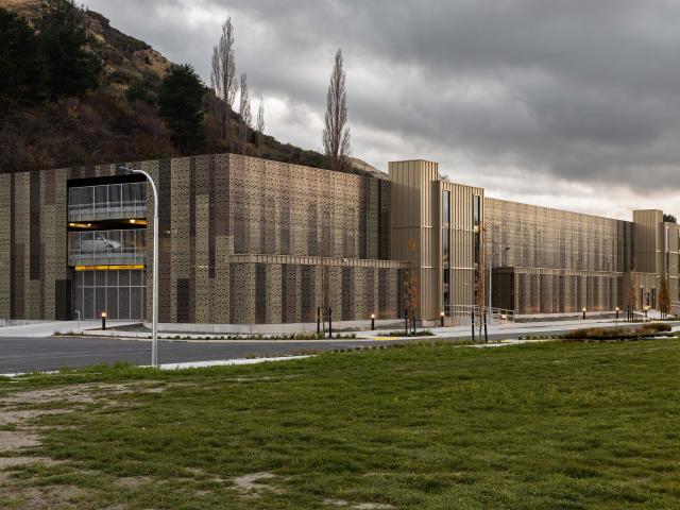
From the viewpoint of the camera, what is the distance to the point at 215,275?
53.7m

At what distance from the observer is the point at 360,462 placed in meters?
11.0

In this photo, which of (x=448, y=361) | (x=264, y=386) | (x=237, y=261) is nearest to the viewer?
(x=264, y=386)

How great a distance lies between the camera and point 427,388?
18.4m

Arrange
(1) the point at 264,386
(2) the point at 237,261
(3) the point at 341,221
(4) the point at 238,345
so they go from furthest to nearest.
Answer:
1. (3) the point at 341,221
2. (2) the point at 237,261
3. (4) the point at 238,345
4. (1) the point at 264,386

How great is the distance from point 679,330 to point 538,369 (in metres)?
28.5

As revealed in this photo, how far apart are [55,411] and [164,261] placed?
40.2 meters

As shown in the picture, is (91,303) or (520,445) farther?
(91,303)

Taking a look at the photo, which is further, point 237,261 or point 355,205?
point 355,205

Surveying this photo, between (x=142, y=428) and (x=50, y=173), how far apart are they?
52.0 meters

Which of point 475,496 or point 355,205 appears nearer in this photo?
point 475,496

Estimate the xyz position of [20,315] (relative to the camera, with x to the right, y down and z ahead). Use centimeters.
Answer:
(-2340, 440, 6147)

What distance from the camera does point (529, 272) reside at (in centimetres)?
7981

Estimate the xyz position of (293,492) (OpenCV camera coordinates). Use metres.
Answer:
(-0.53, 2.71, 9.55)

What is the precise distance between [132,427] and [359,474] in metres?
4.85

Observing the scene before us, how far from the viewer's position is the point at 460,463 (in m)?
10.9

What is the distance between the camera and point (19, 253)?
61.9 m

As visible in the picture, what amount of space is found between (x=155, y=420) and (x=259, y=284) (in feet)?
128

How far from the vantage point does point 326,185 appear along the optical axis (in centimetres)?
6128

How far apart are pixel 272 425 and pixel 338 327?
145ft

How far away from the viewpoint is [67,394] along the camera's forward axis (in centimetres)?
1830

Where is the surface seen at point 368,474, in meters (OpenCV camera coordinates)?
(0.35, 2.75, 10.49)

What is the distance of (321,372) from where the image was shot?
2273 centimetres
